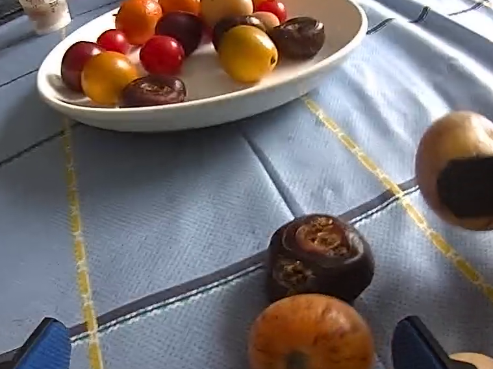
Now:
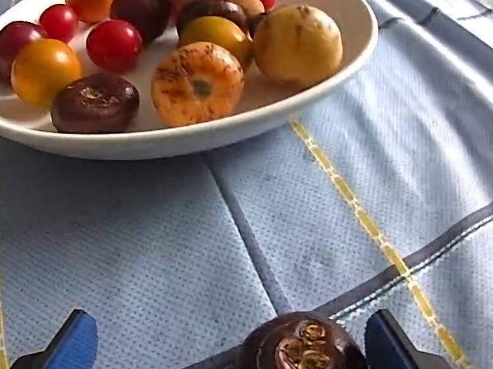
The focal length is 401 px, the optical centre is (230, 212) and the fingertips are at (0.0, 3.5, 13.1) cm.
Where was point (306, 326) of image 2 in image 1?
[317, 219]
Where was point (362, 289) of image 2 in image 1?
[365, 206]
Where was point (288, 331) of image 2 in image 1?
[304, 222]
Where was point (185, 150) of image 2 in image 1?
[225, 118]
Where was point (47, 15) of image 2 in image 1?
[103, 38]
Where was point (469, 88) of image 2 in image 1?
[452, 64]
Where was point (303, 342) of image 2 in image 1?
[316, 227]
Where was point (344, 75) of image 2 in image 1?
[337, 57]
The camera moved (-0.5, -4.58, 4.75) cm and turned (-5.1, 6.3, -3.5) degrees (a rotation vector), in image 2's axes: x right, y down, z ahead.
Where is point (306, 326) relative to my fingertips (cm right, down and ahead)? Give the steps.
Same point in image 1: (317, 219)
Lens distortion: small
Corrected for the turn = (317, 219) rotated by (5.1, -6.3, 3.5) degrees = (272, 187)
Disparity in y = 187 - 326 = -139 px
Pixels from centre = 187 - 212 = -25 px
Depth = (focal length · move down - pixels from centre · move ahead) / disparity = (401 · (-4.58) - (-25) · 4.75) / (-139) = (-1836.58 - (-118.75)) / (-139) = -1717.83 / (-139) = 12.4 cm
Right of the camera ≈ 2.5 cm
Down from the camera ≈ 3.7 cm
Offset = (right, down, depth) - fingertips = (2.5, 3.7, 12.4) - (0.0, 3.5, 13.1) = (2.5, 0.2, -0.7) cm
Would closing now pinch that exact spot? maybe
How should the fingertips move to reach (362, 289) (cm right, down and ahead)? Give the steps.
Same point in image 1: (365, 206)
Lens distortion: small
Corrected for the turn = (365, 206) rotated by (5.1, -6.3, 3.5) degrees = (319, 178)
Disparity in y = 178 - 289 = -111 px
Pixels from centre = 178 - 212 = -34 px
Depth = (focal length · move down - pixels from centre · move ahead) / disparity = (401 · (-4.58) - (-34) · 4.75) / (-111) = (-1836.58 - (-161.5)) / (-111) = -1675.08 / (-111) = 15.1 cm
Right of the camera ≈ 5.2 cm
Down from the camera ≈ 3.1 cm
Offset = (right, down, depth) - fingertips = (5.2, 3.1, 15.1) - (0.0, 3.5, 13.1) = (5.2, -0.4, 2.0) cm
Would closing now pinch that exact spot? no
